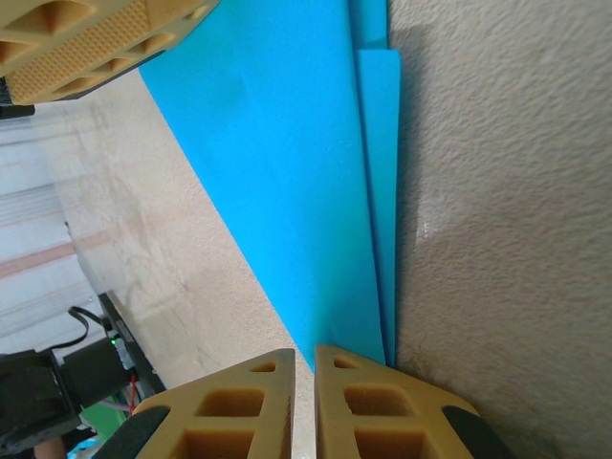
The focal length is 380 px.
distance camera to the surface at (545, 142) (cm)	4
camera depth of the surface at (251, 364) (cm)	8
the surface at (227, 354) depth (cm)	17
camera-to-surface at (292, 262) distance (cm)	10
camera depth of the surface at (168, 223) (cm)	17
